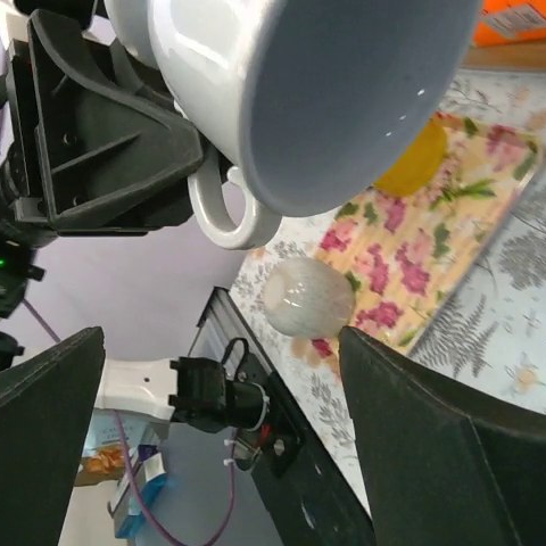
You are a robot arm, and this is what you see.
Input: If the goal is to get the yellow mug farther from the photo's vertical midline, should I tap its left or right side?
Output: left
Input: If the image gets a direction arrow showing which way the gripper must move to reach the yellow mug, does it point right or left?
Output: right
